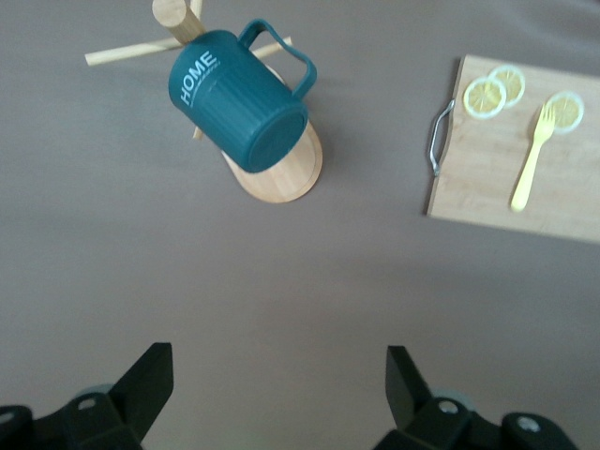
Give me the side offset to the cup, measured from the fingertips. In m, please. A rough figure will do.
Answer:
left by 0.05
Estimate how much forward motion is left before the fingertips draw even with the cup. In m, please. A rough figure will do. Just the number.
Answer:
0.12
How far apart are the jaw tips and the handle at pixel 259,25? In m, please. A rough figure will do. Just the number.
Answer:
0.27
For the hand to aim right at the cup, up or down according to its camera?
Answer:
up
